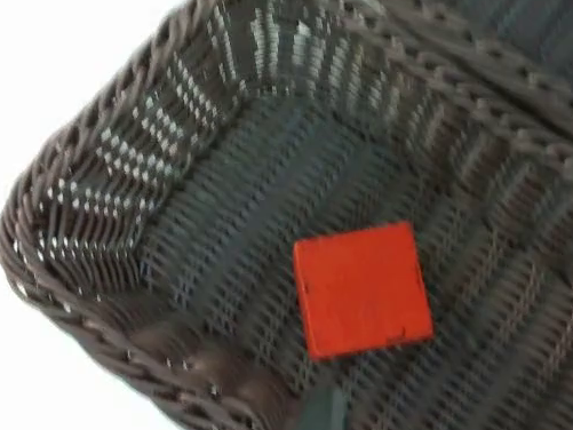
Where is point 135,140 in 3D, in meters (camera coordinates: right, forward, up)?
(-0.067, 0.317, 0.033)

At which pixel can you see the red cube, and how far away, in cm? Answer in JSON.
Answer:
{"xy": [360, 289], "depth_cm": 28.0}

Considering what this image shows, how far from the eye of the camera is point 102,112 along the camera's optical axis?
0.302 metres

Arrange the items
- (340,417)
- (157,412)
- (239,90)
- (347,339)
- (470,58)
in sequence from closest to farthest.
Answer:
(340,417)
(347,339)
(470,58)
(157,412)
(239,90)

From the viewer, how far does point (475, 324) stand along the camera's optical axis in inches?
12.82

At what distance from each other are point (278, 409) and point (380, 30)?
6.80 inches

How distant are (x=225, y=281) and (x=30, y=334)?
0.320 feet

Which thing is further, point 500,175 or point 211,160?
point 211,160

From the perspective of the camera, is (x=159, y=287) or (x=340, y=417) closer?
(x=340, y=417)

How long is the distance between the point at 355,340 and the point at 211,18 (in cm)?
15.7

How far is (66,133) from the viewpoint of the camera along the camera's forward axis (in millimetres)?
301

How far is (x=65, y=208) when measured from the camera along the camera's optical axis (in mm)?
302

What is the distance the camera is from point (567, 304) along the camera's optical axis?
327mm

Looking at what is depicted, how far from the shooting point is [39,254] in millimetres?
289

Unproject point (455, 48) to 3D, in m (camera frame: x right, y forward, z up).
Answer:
(0.073, 0.303, 0.072)

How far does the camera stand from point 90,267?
31.0cm

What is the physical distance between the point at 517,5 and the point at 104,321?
0.855 feet

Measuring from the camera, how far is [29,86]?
0.377 meters
